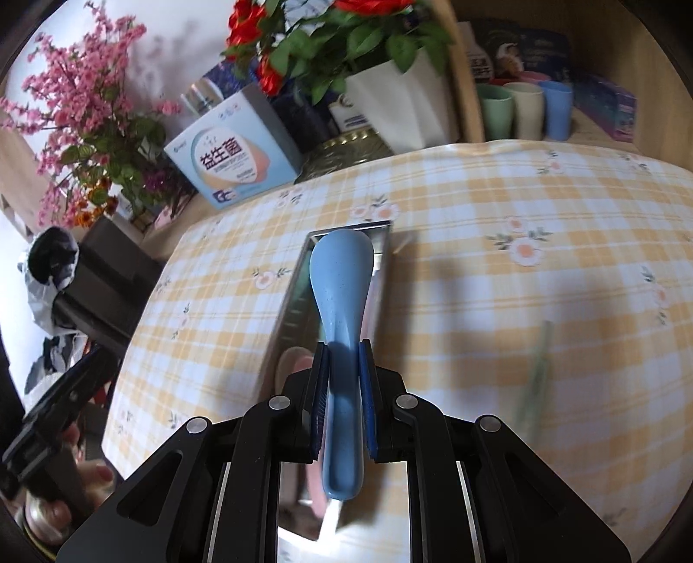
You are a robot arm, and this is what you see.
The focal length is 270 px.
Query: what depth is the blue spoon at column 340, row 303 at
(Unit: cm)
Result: 12.7 cm
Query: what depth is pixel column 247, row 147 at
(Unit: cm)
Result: 47.9 cm
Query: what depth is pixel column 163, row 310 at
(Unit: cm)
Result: 42.9 cm
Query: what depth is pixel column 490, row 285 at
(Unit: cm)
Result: 21.6 cm
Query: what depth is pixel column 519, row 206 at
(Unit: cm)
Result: 24.7 cm
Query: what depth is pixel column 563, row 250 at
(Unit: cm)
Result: 19.7 cm
